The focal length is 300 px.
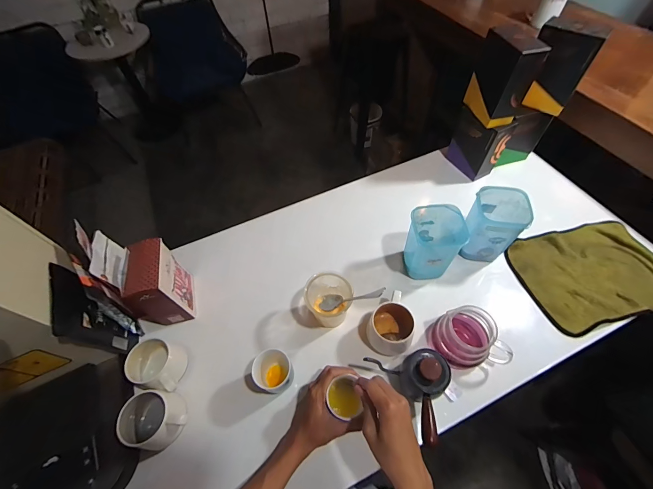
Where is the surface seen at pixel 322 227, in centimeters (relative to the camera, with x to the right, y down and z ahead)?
(-1.0, -4.3, 77.5)

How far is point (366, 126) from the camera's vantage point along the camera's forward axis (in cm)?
192.7

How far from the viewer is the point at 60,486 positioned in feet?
1.463

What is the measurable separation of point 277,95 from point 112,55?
41.57 inches

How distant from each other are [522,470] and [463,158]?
3.636 ft

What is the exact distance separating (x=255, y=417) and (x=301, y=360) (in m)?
0.120

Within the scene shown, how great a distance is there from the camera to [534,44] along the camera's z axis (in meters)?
0.542

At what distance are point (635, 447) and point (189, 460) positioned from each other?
3.914 ft

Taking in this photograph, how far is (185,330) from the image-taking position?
2.003ft

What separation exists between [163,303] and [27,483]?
29.9 centimetres

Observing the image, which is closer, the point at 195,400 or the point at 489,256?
the point at 195,400

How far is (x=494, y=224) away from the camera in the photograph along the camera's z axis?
57.1 cm

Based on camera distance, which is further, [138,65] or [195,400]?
[138,65]

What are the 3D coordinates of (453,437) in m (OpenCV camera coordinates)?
(0.493, 0.753, 1.164)

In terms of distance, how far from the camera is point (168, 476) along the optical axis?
48.8 centimetres

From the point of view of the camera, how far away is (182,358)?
0.580m

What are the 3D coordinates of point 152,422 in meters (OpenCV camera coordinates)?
(-0.302, 0.310, 0.521)

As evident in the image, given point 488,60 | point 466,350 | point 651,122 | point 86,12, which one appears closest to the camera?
point 466,350

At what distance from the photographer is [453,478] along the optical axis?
1.121m

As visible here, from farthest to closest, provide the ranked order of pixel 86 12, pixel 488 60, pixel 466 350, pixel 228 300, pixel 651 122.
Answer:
pixel 86 12
pixel 488 60
pixel 651 122
pixel 228 300
pixel 466 350

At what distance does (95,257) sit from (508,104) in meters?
0.847

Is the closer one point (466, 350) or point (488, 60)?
point (466, 350)

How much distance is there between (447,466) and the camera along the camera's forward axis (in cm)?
114.3
